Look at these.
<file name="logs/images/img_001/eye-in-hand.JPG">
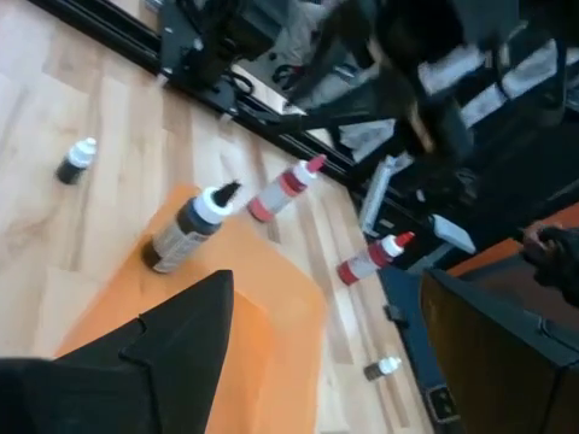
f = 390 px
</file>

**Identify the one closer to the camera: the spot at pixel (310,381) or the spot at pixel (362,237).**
The spot at pixel (310,381), I think.

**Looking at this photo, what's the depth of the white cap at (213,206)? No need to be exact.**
I'd estimate 31 cm.

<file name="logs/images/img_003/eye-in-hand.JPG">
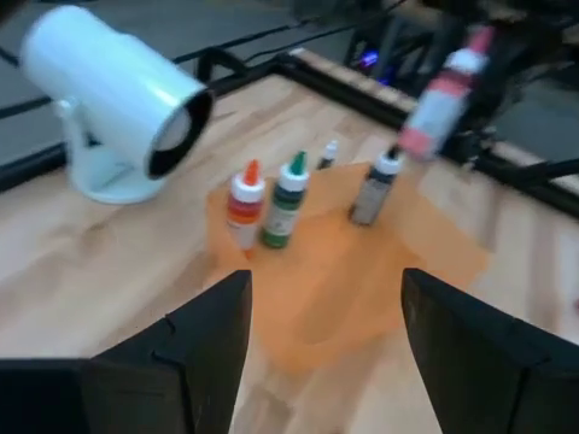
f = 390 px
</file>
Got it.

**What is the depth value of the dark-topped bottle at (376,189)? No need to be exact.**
I'd estimate 46 cm.

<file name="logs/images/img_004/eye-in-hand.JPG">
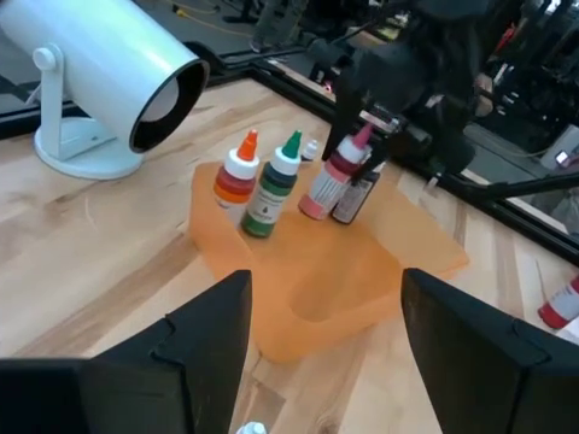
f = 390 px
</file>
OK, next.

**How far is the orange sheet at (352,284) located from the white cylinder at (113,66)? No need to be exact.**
About 31 cm apart.

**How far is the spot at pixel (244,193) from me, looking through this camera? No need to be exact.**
34 cm or so.

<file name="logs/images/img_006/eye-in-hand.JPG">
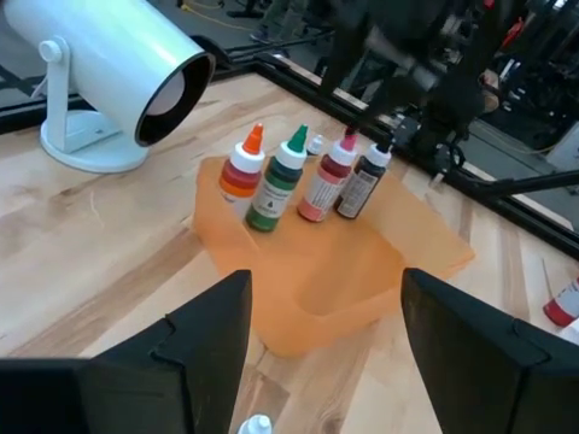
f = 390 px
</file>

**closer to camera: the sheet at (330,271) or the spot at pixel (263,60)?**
The sheet at (330,271) is nearer.

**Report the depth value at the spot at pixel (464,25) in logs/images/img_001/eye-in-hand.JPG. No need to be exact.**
I'd say 23 cm.

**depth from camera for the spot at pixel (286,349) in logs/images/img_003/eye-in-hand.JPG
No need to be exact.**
Close to 30 cm.

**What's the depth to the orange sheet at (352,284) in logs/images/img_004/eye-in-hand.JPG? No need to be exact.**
About 42 cm.

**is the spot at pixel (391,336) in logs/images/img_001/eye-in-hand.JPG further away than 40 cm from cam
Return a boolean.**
true

